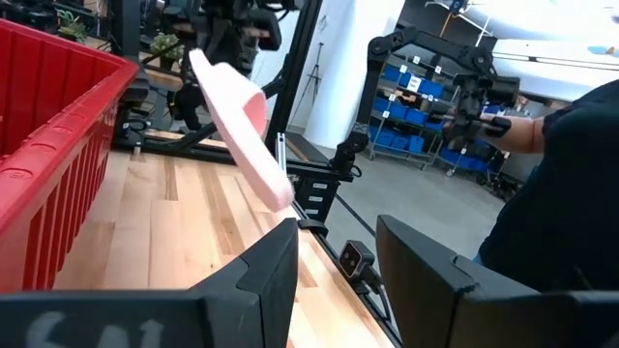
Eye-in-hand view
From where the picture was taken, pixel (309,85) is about 5442 mm away.
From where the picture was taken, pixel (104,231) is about 424 mm away.
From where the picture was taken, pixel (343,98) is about 5039 mm away.
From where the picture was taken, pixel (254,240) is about 519 mm away.
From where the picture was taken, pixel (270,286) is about 62 mm away.
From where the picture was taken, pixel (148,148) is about 706 mm away.
